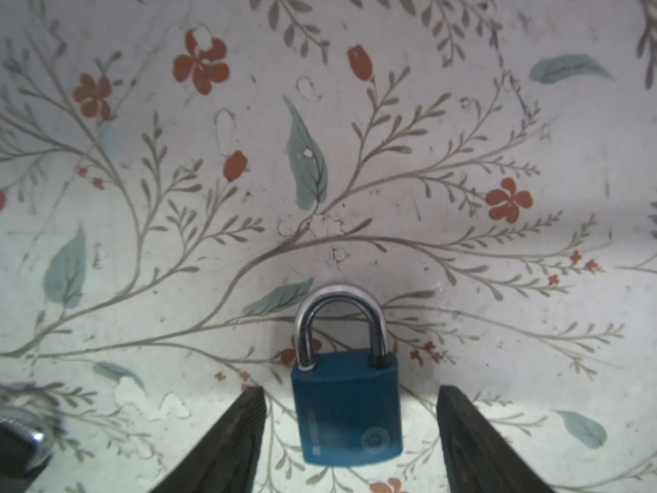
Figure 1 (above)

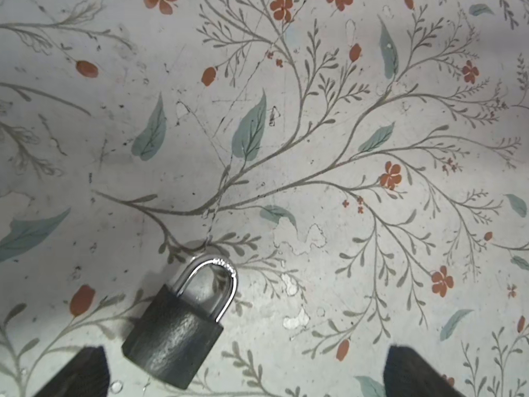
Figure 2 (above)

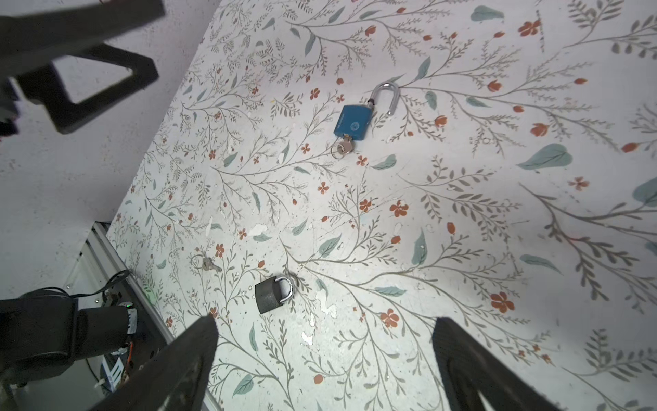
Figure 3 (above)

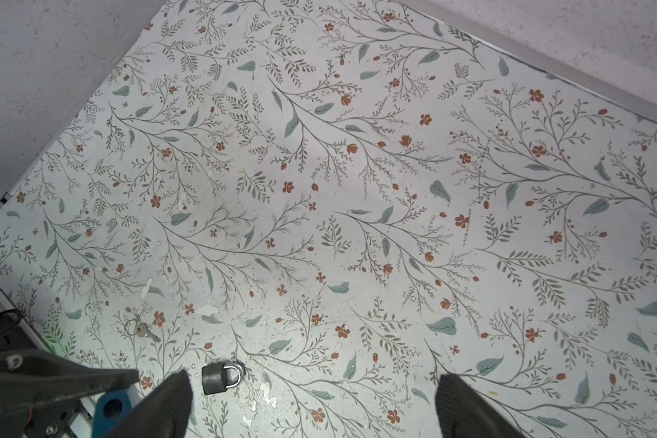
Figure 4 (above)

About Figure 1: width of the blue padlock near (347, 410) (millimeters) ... 36
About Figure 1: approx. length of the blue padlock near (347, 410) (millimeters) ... 62
